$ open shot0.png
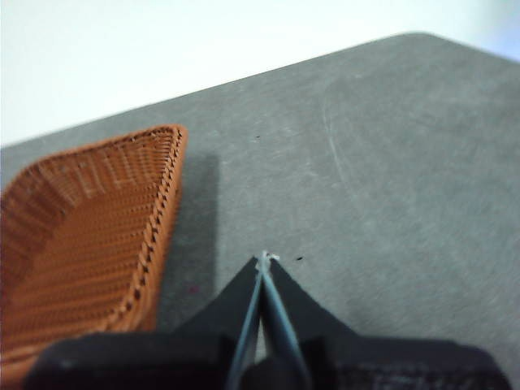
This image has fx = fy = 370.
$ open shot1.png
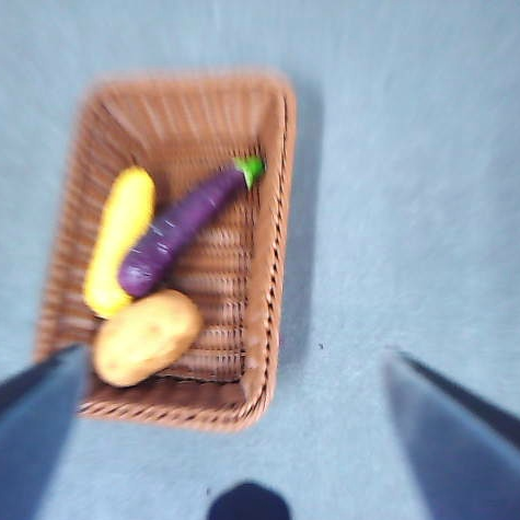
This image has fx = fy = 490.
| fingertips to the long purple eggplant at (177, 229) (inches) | 10 |
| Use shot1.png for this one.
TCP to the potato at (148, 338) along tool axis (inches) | 8 |
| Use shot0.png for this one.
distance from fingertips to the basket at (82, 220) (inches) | 13 |
